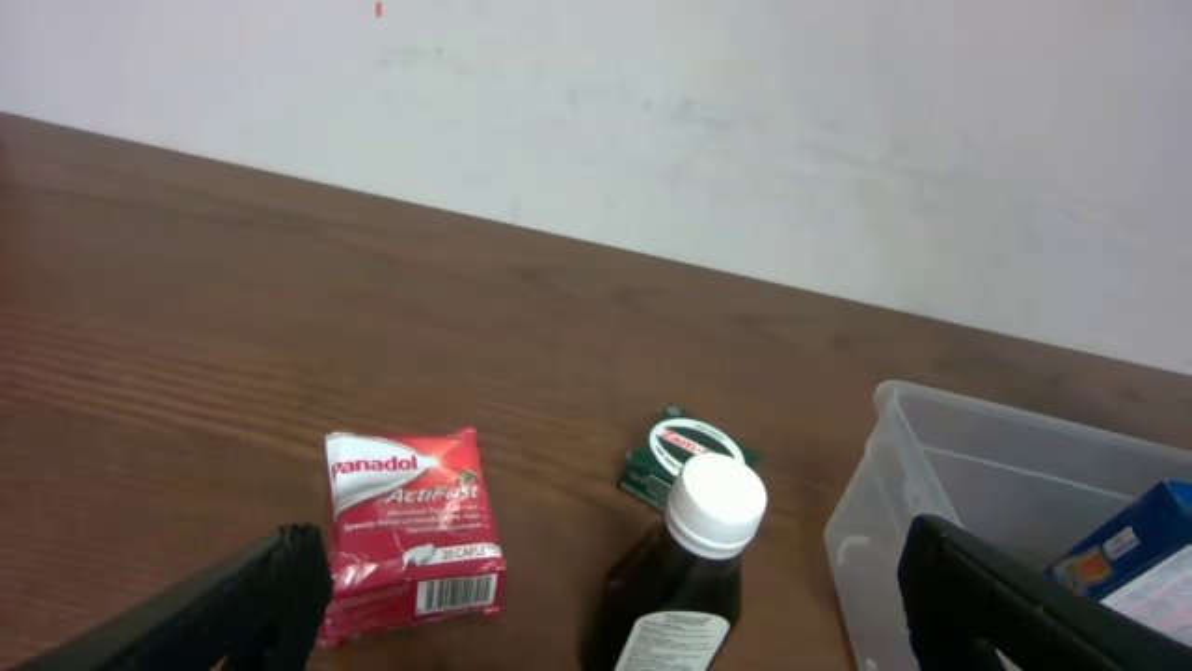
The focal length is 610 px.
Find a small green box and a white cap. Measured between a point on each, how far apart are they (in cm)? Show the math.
Small green box: at (684, 437), depth ≈ 34.9 cm
White cap: at (717, 492), depth ≈ 19.5 cm
Offset in the image plane ≈ 1.3 cm
Depth offset = 34.9 - 19.5 = 15.4 cm
Straight-line distance = sqrt(offset in the image plane^2 + depth offset^2) = sqrt(1.3^2 + 15.4^2) = 15.5 cm
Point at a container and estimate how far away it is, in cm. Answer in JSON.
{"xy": [1019, 474], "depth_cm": 31.4}
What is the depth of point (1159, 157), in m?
0.558
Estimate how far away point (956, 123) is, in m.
0.547
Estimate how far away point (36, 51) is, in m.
0.532
